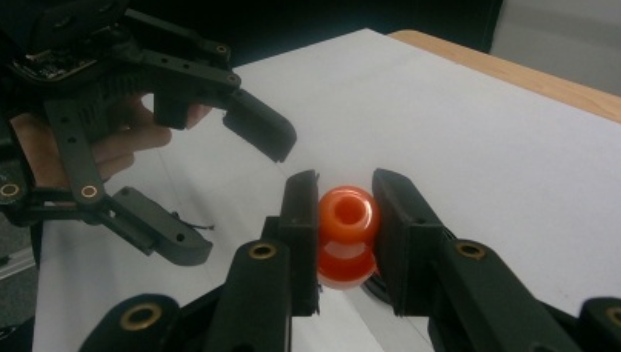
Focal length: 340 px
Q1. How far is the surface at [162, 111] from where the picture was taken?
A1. 18.5 centimeters

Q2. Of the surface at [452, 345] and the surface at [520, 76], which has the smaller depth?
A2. the surface at [452, 345]

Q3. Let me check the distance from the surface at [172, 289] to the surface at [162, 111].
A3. 12.0 centimeters

